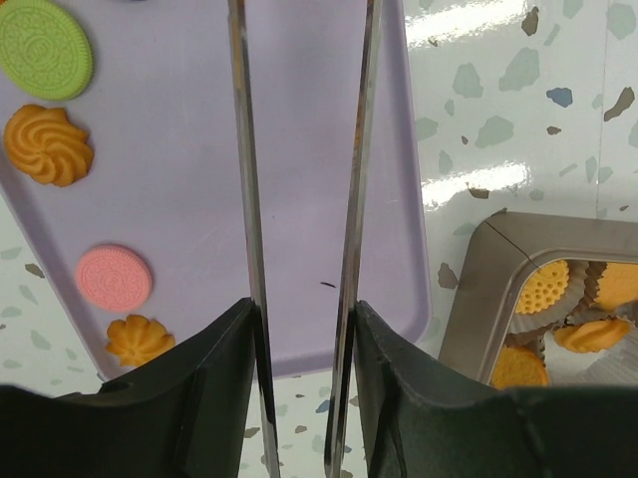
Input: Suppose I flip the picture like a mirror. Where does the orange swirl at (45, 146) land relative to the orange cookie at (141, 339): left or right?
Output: right
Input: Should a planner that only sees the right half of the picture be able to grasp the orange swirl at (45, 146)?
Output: no
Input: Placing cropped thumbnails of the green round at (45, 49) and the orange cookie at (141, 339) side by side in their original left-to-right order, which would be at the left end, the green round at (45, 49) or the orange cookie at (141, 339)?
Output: the green round
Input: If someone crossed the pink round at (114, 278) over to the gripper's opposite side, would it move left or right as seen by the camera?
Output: right
